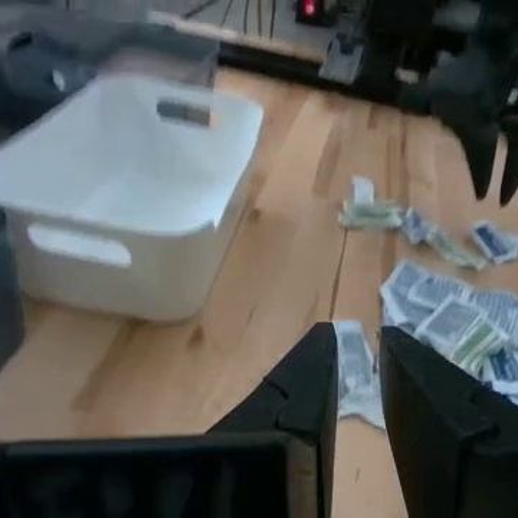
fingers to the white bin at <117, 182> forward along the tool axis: 0.338 m.
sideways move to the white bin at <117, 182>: 0.202 m to the left.
